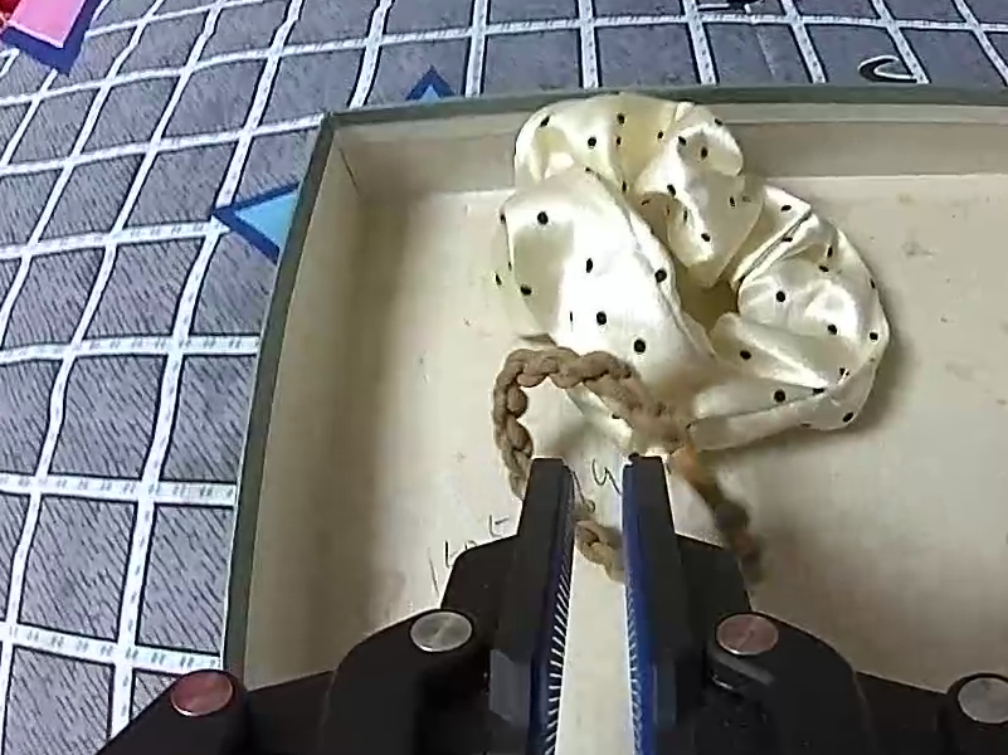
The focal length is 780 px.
The estimated depth of the cream spotted scrunchie from the camera is 15.0 cm.
The longest visible dimension of the cream spotted scrunchie is 9.9 cm.
